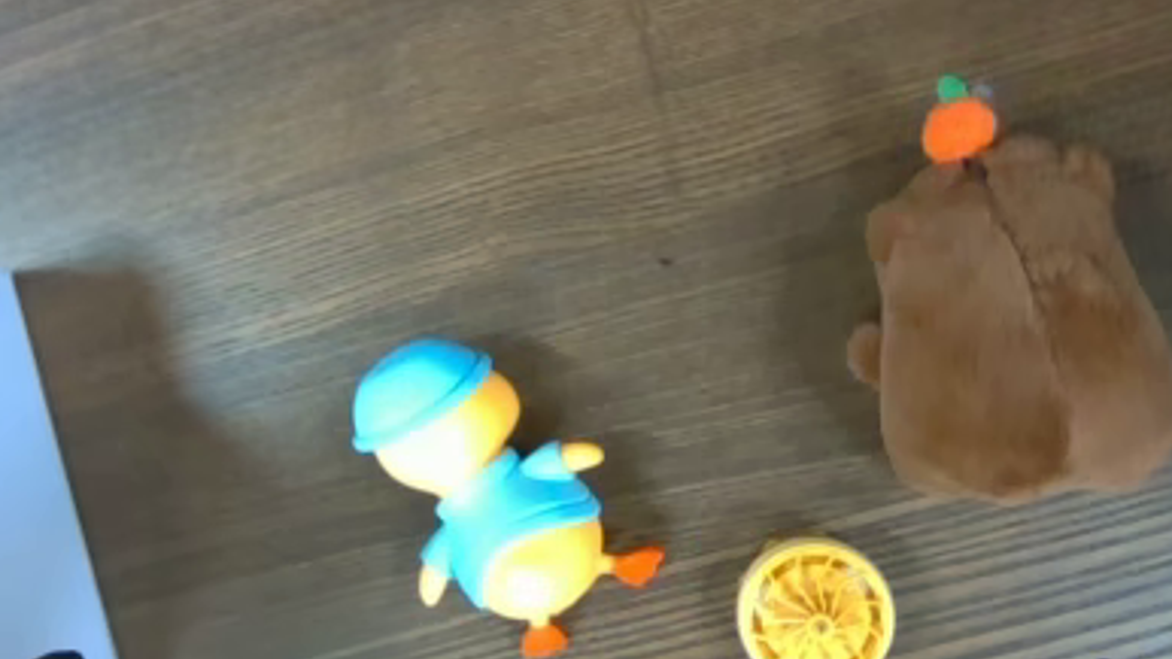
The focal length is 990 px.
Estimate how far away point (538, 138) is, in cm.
36.7
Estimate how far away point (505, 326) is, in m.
0.366
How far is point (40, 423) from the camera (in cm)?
37.5
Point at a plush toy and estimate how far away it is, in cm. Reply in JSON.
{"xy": [1012, 356], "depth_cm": 26.4}
